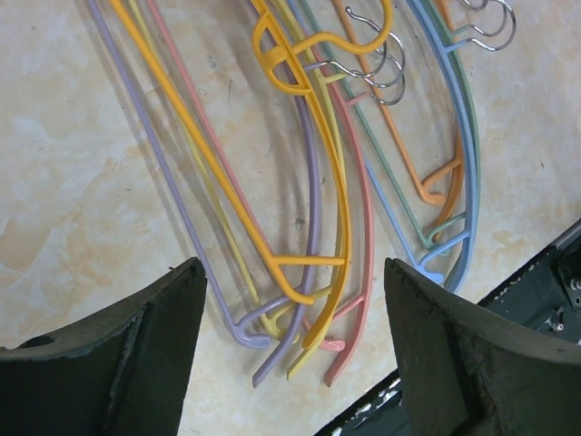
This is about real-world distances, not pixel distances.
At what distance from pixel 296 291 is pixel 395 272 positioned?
0.194m

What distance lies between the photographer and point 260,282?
0.315 m

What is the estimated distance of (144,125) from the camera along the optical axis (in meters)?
0.285

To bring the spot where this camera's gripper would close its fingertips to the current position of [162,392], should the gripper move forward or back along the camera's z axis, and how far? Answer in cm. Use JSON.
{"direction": "back", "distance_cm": 4.8}

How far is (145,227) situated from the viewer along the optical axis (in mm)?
284

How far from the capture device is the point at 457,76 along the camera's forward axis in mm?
386

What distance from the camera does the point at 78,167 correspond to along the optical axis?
0.268 metres

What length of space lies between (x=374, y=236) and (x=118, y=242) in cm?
21.2

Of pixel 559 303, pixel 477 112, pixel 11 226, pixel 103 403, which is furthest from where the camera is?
pixel 559 303

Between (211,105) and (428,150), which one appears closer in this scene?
(211,105)

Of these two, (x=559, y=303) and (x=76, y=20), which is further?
(x=559, y=303)

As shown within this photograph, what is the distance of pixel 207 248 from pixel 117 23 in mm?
175

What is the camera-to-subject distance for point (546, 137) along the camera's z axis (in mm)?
454

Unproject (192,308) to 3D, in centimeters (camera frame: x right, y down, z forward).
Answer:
(-3.3, 3.0, 13.1)

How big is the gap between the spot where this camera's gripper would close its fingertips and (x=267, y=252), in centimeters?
15.2

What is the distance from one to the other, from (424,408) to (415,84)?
343mm

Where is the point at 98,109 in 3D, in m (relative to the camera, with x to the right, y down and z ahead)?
(-0.134, -0.076, 0.274)

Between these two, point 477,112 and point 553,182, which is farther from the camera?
point 553,182

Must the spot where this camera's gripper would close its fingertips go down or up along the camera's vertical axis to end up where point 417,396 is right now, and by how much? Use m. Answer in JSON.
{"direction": "down", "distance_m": 0.031}

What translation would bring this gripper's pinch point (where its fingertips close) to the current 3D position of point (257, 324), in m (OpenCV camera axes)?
(-0.028, 0.066, 0.166)

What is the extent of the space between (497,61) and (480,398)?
0.455 metres

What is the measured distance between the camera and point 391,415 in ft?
1.170

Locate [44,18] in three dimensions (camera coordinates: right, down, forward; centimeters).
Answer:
(-16.6, -13.4, 26.3)

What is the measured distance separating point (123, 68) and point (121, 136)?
0.049 m

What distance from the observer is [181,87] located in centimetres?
29.6

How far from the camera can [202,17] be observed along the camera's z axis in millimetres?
304

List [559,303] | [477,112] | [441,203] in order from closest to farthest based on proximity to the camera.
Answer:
[441,203], [477,112], [559,303]
